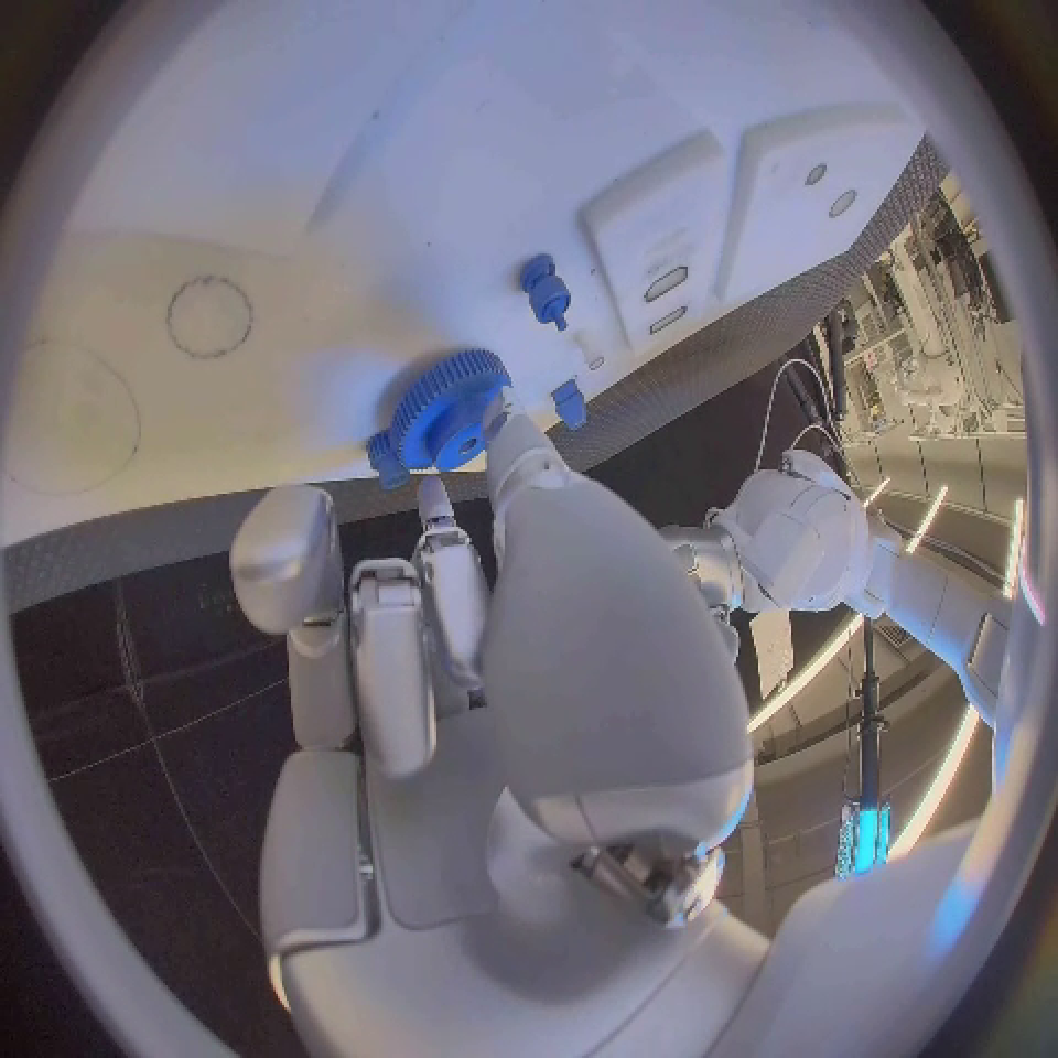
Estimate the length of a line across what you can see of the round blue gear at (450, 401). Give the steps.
Real size ≈ 5.2 cm
Opposite edges: (423, 469), (471, 351)
Apparent size = √((471 − 423)² + (469 − 351)²) = 127 px
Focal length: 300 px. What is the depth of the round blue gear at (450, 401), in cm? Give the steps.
Depth = focal length × real size / apparent size = 300 × 5.2 / 127 = 12.3 cm
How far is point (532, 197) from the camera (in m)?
0.063
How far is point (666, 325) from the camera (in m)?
0.151
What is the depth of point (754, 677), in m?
0.878
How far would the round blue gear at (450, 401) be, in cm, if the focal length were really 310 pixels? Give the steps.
Depth = focal length × real size / apparent size = 310 × 5.2 / 127 = 12.7 cm
